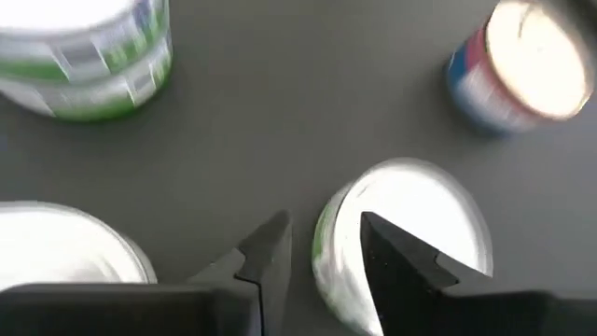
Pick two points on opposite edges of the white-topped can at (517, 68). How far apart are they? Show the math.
True size ~ 8.3 cm
Edge pixels: (477, 32), (571, 117)
Size in pixels = sqrt((571 - 477)**2 + (117 - 32)**2) = 127 px
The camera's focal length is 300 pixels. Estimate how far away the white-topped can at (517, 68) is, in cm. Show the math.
Depth = focal length * true size / size in pixels = 300 * 8.3 / 127 = 19.6 cm
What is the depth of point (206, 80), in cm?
17.7
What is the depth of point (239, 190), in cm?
16.4
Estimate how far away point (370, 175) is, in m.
0.149
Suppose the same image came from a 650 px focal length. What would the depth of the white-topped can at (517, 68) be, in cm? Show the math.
Depth = focal length * true size / size in pixels = 650 * 8.3 / 127 = 42.5 cm
